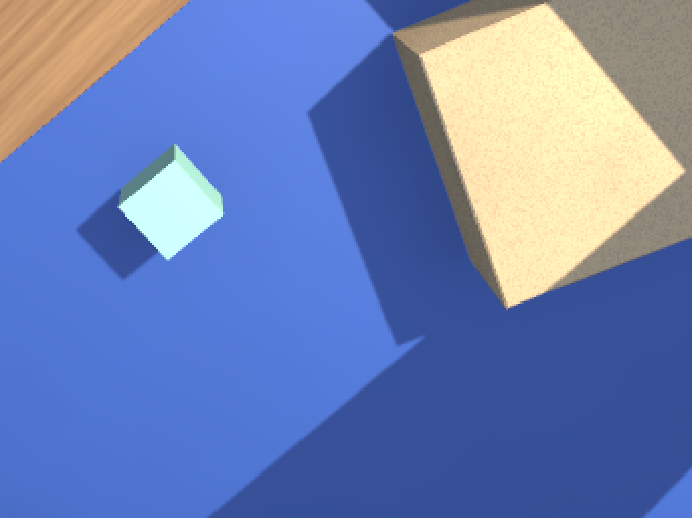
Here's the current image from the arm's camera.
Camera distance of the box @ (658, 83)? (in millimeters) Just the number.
394

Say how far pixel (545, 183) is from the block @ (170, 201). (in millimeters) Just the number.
129

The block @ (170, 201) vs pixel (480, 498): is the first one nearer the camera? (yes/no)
yes

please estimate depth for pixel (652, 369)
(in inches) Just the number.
19.2

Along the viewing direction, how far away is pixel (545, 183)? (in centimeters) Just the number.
40.0

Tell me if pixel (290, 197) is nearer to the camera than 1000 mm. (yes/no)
yes

